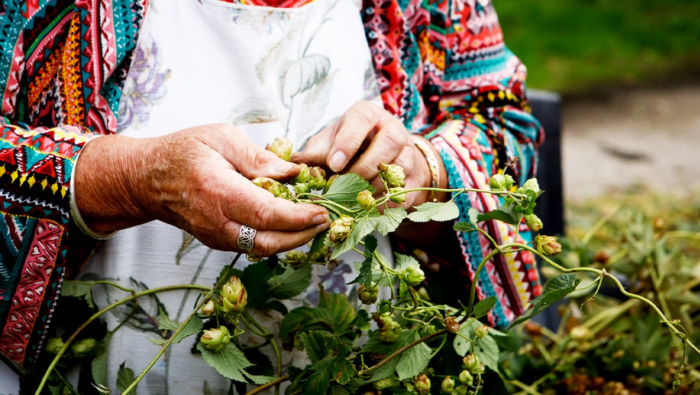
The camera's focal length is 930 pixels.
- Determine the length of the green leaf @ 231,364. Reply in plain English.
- 2.0 inches, roughly.
